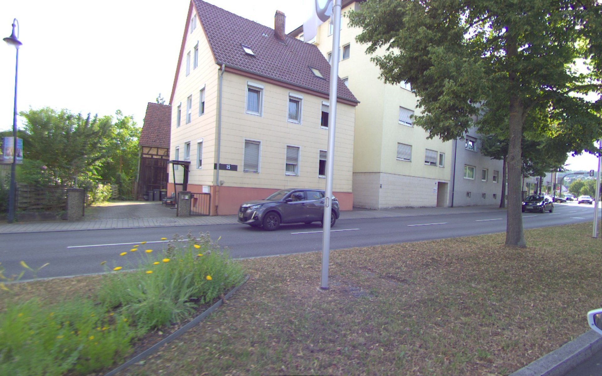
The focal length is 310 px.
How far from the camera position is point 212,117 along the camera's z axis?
14962 mm

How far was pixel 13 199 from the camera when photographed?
11248mm

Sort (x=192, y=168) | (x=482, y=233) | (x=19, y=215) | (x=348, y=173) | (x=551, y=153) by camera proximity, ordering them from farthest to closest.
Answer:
(x=348, y=173)
(x=192, y=168)
(x=19, y=215)
(x=482, y=233)
(x=551, y=153)

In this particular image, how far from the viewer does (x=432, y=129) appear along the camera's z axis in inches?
227

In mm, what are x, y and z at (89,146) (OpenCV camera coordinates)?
(-11665, -2300, 16859)

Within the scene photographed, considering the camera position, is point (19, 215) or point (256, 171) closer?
point (19, 215)

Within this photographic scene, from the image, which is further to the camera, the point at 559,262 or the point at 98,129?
the point at 98,129

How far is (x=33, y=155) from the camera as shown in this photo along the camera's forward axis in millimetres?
14219

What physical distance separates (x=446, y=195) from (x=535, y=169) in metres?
18.2

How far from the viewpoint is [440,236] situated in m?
9.22

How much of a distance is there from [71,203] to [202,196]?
17.7 ft

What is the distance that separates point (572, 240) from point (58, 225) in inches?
638

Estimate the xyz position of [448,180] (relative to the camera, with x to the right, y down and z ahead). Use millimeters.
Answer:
(13448, -891, 28499)

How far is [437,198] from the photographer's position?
28936mm

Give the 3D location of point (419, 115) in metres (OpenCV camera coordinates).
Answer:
(2.18, -1.35, 5.77)

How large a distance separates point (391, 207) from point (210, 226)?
14598mm

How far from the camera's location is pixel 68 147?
15.1 metres

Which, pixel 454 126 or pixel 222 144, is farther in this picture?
pixel 222 144

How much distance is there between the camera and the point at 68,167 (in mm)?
15560

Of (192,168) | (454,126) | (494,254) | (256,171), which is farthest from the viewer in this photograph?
(192,168)

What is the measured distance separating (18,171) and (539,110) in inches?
693

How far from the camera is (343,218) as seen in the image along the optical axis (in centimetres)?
1318

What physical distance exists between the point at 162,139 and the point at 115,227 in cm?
2041
